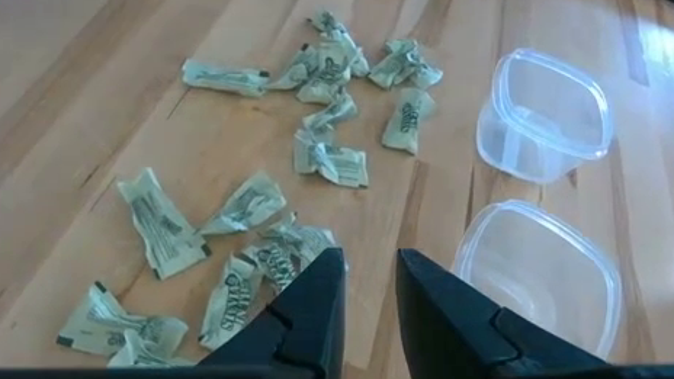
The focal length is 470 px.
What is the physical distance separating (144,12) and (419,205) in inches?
9.68

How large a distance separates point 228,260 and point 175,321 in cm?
4.0

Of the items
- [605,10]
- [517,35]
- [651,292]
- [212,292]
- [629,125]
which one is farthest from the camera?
[605,10]

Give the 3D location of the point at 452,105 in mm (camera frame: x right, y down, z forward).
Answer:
(93, -68, 382)

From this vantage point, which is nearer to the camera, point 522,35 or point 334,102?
point 334,102

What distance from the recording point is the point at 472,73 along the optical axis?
411mm

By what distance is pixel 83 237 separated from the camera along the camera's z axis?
25.1 cm

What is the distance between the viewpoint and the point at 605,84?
1.487 ft

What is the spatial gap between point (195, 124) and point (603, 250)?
0.299 meters

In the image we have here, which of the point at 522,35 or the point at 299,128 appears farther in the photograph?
the point at 522,35

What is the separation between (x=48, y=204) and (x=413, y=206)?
0.710 feet

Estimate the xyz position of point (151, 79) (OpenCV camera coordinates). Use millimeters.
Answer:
(-125, -74, 319)

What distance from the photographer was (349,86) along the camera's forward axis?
36.3 cm

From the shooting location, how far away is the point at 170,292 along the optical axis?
247 mm

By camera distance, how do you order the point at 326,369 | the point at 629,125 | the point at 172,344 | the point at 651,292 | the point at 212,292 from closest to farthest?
1. the point at 326,369
2. the point at 172,344
3. the point at 212,292
4. the point at 651,292
5. the point at 629,125

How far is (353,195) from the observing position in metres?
0.310

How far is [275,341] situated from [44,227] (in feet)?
0.770

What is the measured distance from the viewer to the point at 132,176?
0.277 metres

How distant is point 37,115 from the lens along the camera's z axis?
282 mm

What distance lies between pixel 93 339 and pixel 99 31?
0.218 m

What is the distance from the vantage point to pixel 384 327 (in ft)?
0.874

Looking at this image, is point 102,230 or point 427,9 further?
point 427,9

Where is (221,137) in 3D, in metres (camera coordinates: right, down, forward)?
(-0.075, -0.034, 0.308)
